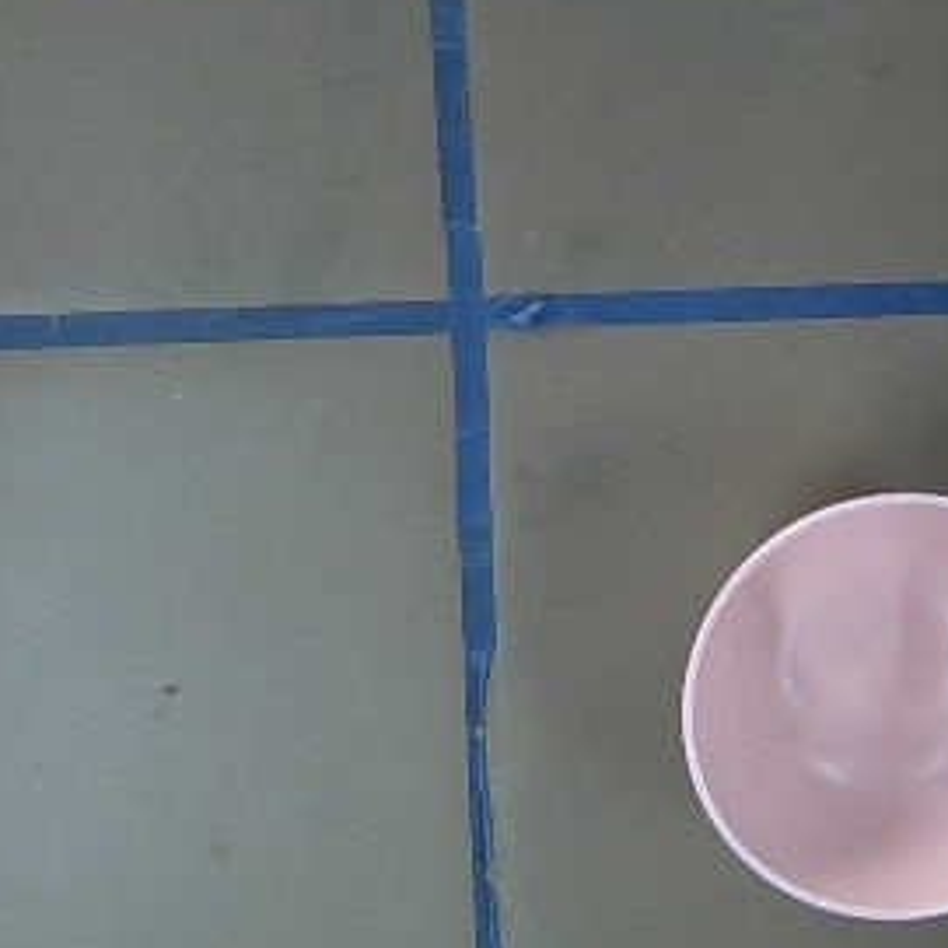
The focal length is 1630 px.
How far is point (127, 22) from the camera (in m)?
0.454
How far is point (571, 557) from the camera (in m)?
0.485
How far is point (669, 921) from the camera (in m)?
0.505
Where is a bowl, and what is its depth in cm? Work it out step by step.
Position in the image: (904, 697)
Edge pixels: (900, 494), (900, 918)
Size in the image = 918 - 494 = 424 px
Physical size ≈ 11.7 cm
Depth = focal length * physical size / size in the image = 1630 * 11.7 / 424 = 45.0 cm
